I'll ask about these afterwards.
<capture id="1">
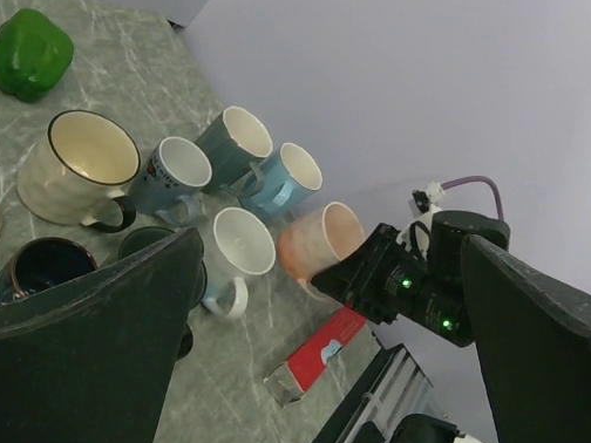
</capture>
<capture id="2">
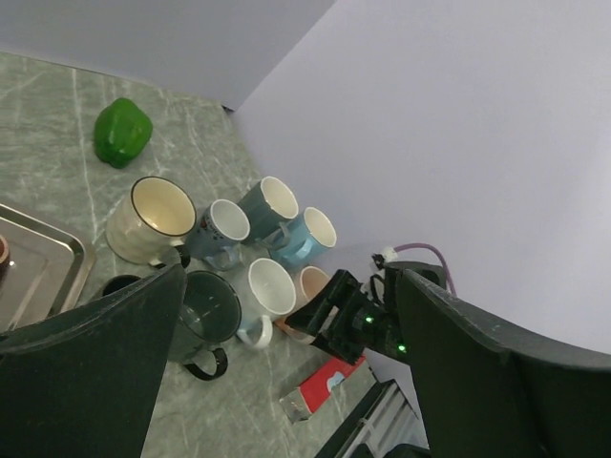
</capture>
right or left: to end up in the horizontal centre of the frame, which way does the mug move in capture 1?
right
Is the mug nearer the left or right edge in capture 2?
left
